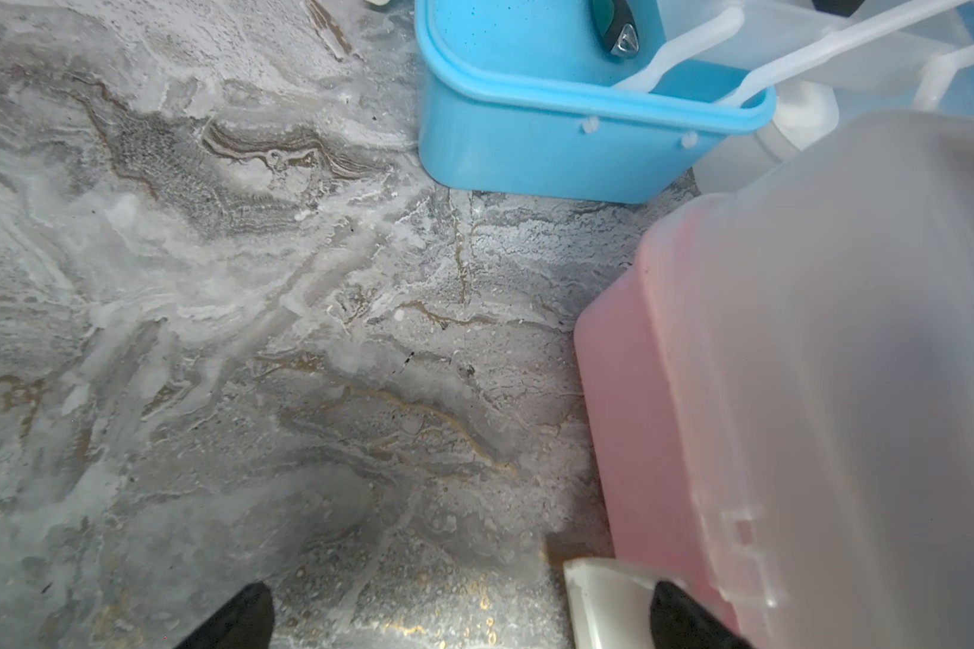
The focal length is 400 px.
**distance left right from fingers to the white latch at pixel [612, 618]? A rough figure will do.**
right by 2 inches

**find the forward offset of the white latch at pixel [612, 618] from the fingertips along the tool axis
A rough figure will do.**
1 inch

